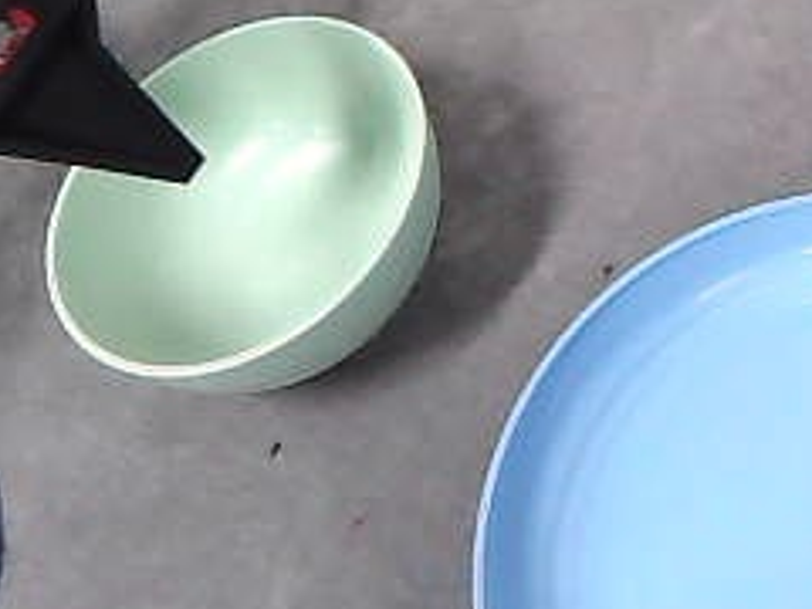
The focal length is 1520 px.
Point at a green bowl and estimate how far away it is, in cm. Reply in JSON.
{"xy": [241, 279], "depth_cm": 52.3}
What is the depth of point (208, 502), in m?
0.485
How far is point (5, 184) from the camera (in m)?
0.603
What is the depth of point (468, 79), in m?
0.550
